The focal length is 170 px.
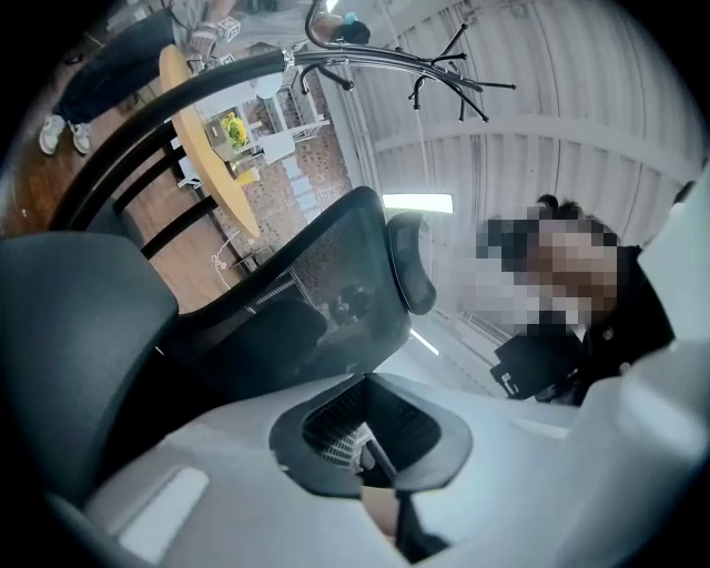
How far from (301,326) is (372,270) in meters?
0.213

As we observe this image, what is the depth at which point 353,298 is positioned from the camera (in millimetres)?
389

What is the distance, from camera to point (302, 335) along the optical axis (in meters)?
0.312

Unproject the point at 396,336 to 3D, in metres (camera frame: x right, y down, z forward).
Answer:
(0.126, 0.168, 0.534)

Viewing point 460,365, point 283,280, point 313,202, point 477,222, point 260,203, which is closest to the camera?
point 283,280

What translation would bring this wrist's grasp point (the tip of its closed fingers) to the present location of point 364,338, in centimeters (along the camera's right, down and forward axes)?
(0.8, 9.0, 33.1)

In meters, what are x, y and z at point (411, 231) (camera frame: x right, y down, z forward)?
(0.142, -0.148, 0.429)

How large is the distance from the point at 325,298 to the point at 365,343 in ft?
0.634

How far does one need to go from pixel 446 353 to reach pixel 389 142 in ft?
12.527

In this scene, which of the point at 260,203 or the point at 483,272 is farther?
the point at 260,203

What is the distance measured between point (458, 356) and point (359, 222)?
3433 millimetres

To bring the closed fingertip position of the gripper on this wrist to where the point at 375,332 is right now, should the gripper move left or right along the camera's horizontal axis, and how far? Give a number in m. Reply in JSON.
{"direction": "right", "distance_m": 0.041}

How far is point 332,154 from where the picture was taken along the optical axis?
7.143 ft

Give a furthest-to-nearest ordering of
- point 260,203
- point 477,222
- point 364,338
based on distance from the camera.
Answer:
point 260,203 → point 477,222 → point 364,338

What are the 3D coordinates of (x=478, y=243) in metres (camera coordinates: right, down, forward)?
(1.468, -0.520, 1.761)

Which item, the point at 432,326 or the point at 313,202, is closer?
the point at 313,202

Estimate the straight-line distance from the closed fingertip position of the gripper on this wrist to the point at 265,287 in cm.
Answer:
21.4

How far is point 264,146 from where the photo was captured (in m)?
0.620

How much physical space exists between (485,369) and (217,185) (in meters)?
3.611

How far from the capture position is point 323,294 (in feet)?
1.086

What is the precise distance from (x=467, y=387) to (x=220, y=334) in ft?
13.493

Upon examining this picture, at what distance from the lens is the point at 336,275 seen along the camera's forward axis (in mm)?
344

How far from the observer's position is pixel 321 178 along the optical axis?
7.396 ft

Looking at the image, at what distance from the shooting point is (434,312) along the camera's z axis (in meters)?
2.849

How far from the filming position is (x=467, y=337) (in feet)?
7.572

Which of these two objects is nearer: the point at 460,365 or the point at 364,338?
the point at 364,338

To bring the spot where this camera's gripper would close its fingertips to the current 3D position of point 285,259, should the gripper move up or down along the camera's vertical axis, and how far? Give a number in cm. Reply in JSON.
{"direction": "up", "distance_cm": 9.8}
